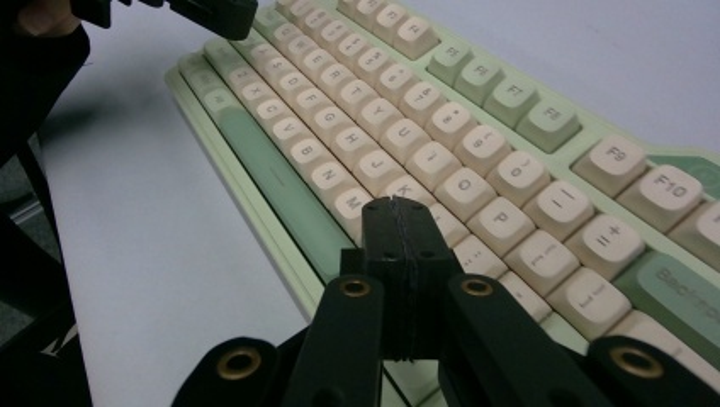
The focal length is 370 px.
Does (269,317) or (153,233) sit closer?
(269,317)

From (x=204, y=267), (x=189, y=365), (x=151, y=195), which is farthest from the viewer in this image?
(x=151, y=195)

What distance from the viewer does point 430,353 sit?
7.6 centimetres

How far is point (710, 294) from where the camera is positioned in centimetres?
10.6

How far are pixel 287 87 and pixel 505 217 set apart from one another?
129 mm

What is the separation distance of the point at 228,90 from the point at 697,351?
0.228m

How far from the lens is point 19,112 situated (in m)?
0.228

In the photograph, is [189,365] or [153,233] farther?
[153,233]

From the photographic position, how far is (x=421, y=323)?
76 mm

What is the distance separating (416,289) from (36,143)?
32.2cm

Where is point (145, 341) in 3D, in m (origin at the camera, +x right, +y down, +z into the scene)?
(-0.096, 0.063, 0.165)

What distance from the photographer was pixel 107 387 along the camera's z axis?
0.157 meters

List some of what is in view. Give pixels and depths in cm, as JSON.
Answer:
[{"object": "keyboard", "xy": [408, 111], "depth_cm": 17.2}]

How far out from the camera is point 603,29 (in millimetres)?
222

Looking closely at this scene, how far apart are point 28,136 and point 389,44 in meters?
0.244

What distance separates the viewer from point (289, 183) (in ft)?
0.535

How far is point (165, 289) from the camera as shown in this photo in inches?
7.00

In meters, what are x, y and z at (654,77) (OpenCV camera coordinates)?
(0.158, -0.067, 0.196)
